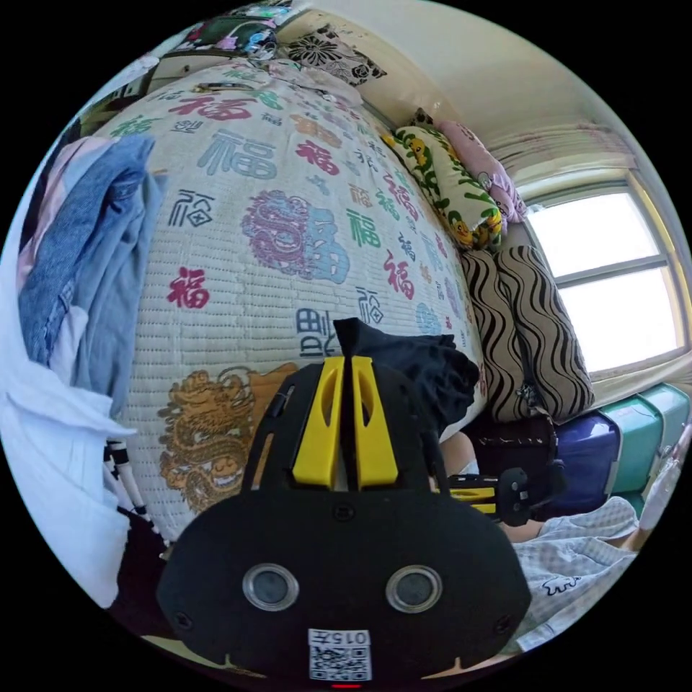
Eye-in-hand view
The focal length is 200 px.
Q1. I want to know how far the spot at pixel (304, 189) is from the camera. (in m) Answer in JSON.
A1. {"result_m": 0.322}

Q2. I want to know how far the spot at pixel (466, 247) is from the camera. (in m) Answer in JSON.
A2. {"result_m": 1.134}

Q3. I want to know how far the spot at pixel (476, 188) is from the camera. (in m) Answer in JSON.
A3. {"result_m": 0.796}

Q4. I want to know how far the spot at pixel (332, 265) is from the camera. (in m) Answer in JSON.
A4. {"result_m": 0.337}

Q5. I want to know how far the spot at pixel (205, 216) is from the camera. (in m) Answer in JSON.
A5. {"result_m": 0.197}

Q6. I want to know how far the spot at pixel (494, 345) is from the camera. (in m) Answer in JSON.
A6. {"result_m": 1.018}

